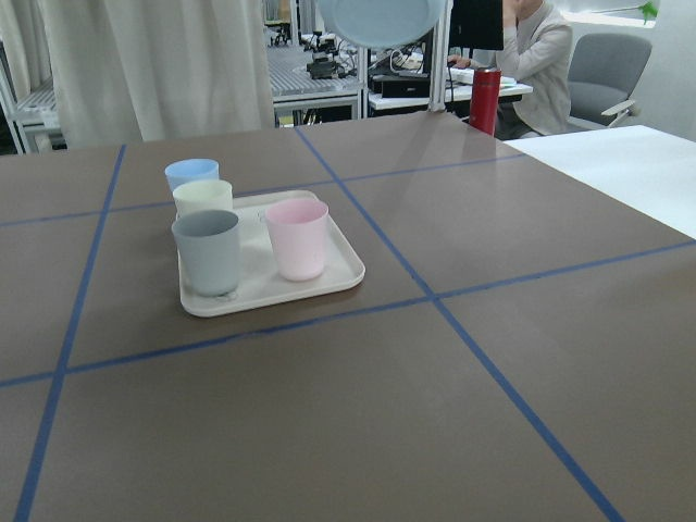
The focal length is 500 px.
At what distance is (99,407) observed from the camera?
0.448 meters

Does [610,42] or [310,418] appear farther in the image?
[610,42]

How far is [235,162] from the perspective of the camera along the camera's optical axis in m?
1.027

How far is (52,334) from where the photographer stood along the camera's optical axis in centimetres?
54.2

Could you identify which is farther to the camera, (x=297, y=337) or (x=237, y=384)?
(x=297, y=337)

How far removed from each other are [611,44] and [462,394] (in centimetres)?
276.1

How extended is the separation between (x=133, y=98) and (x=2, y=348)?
50.75 inches

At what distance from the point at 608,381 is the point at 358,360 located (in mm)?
231

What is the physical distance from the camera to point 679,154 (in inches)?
51.29

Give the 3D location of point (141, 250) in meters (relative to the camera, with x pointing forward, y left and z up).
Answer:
(0.703, 0.290, 0.012)

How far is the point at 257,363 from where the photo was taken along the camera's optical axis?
1.618 ft

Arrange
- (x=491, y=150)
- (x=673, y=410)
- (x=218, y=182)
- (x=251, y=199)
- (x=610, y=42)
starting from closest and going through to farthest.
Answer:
(x=673, y=410) → (x=218, y=182) → (x=251, y=199) → (x=491, y=150) → (x=610, y=42)

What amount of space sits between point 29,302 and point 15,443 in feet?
0.764

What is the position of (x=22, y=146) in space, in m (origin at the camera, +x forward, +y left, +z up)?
(1.667, 1.087, 0.376)

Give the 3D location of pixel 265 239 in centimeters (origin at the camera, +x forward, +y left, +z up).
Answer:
(72.0, 11.9, 2.8)

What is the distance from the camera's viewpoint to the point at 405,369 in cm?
48.0

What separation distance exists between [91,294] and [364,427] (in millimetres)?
390

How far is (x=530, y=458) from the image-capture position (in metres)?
0.389

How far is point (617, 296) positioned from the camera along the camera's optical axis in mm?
578

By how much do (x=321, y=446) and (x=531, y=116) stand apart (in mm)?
2219

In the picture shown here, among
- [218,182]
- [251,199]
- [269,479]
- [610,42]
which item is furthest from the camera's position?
[610,42]

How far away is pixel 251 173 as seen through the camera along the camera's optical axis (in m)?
0.967

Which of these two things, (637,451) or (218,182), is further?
(218,182)
